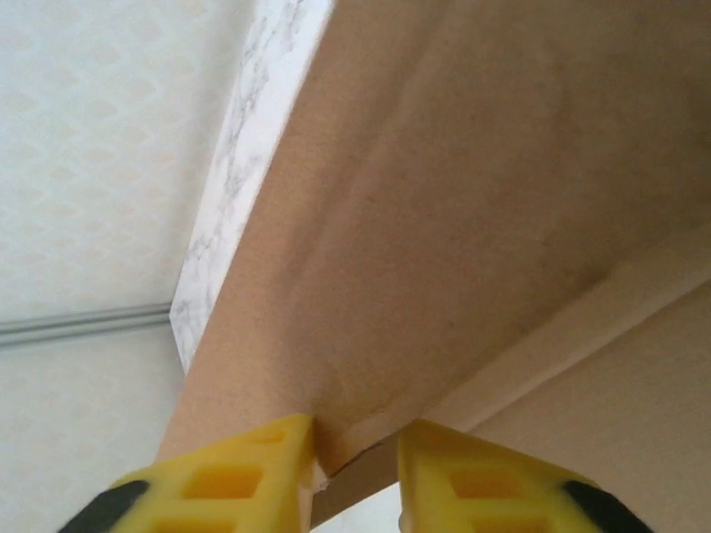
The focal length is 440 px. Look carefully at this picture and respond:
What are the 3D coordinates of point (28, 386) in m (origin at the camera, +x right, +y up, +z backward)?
(-0.507, -0.181, -0.671)

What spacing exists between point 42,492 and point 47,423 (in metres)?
0.098

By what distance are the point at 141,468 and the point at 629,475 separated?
2.294ft

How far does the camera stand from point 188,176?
0.597 metres

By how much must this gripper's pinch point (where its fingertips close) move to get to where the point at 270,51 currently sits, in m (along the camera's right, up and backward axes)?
(-0.079, 0.239, -0.311)

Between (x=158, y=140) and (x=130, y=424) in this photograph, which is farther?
(x=130, y=424)

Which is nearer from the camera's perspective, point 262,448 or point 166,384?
point 262,448

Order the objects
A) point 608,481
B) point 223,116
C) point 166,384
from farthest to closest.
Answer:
point 166,384 → point 223,116 → point 608,481

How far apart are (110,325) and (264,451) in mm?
811

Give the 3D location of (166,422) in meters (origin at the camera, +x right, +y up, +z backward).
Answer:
(-0.317, -0.255, -0.727)

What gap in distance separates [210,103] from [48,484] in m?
0.571

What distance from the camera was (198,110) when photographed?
0.518 m

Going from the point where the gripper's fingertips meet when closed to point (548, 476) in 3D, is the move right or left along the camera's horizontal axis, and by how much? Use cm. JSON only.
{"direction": "right", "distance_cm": 2.9}

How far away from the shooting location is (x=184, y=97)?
0.496m

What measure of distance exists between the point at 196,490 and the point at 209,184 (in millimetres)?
544

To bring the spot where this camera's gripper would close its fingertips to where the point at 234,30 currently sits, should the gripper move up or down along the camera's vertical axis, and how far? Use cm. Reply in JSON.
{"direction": "up", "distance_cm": 28.9}

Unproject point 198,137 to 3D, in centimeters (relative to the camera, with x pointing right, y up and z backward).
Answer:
(-19.8, 16.8, -54.9)

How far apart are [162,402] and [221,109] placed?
0.504 metres

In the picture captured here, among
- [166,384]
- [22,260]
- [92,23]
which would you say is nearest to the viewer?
[92,23]

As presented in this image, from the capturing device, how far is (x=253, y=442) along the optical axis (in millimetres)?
77

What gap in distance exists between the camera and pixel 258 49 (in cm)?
42.4

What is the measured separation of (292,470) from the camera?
0.227 feet

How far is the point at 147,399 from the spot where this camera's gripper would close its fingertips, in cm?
75.7

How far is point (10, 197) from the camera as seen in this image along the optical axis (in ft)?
1.650

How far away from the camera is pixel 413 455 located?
0.074 m

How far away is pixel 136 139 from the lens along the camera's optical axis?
51.4 centimetres

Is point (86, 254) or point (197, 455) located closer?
point (197, 455)
